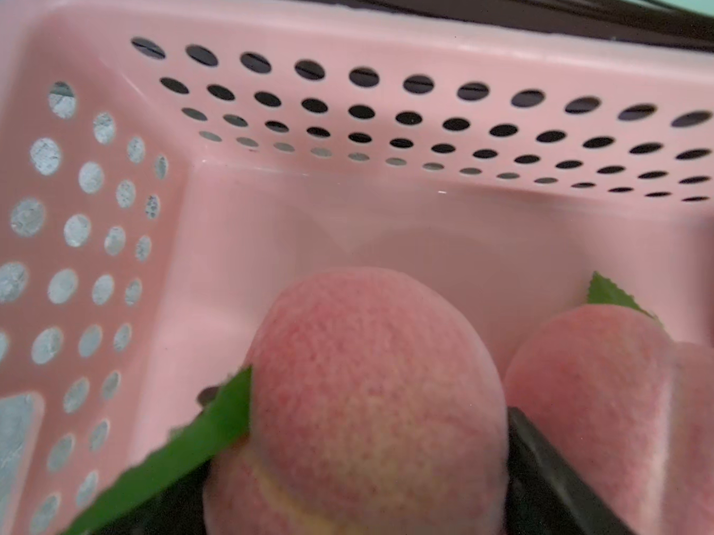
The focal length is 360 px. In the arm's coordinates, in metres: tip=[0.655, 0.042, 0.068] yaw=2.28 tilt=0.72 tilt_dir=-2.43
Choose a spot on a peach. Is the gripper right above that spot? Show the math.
Peach: pixel (376, 447)
Going straight down, the gripper lands at: (357, 424)
Offset right in the picture ≈ 0.003 m
Offset up in the picture ≈ 0.004 m
Picture right, in the arm's axes = (cos(yaw), sin(yaw)) = (cos(2.28), sin(2.28)) = (-0.651, 0.759)
Picture up, in the arm's axes = (-sin(yaw), cos(yaw)) = (-0.759, -0.651)
Move = offset right × picture right + offset up × picture up = 0.003 × (-0.651, 0.759) + 0.004 × (-0.759, -0.651) = (-0.005, 0.000) m
Goal = tip + move = (0.655, 0.042) + (-0.005, 0.000) = (0.650, 0.042) m
Length of the move = √((-0.005)² + 0.000²) = 0.005 m
Lined up (within 0.02 m)? 0.005 < 0.02, so yes
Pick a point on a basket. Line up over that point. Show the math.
Basket: pixel (266, 142)
Going straight down, the gripper lands at: (357, 424)
Offset right in the picture ≈ -0.035 m
Offset up in the picture ≈ 0.087 m
Picture right, in the arm's axes = (cos(yaw), sin(yaw)) = (cos(2.28), sin(2.28)) = (-0.651, 0.759)
Picture up, in the arm's axes = (-sin(yaw), cos(yaw)) = (-0.759, -0.651)
Move = offset right × picture right + offset up × picture up = -0.035 × (-0.651, 0.759) + 0.087 × (-0.759, -0.651) = (-0.043, -0.083) m
Goal = tip + move = (0.655, 0.042) + (-0.043, -0.083) = (0.612, -0.041) m
Length of the move = √((-0.043)² + (-0.083)²) = 0.093 m
Lined up before the move (within 0.02 m)? 0.093 ≥ 0.02, so no
